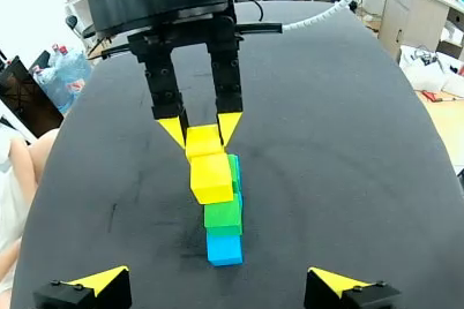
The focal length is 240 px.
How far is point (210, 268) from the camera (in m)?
0.241
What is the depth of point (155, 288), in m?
0.238
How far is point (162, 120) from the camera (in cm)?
19.7
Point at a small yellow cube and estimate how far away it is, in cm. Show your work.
Pixel: (203, 137)
Opposite edges: (186, 144), (219, 136)
Span in the image = √((219 − 186)² + (144 − 136)²) = 34 px
Actual span ≈ 2.9 cm
Distance = focal length × actual span ÷ span in the image = 240 × 2.9 ÷ 34 = 20.5 cm
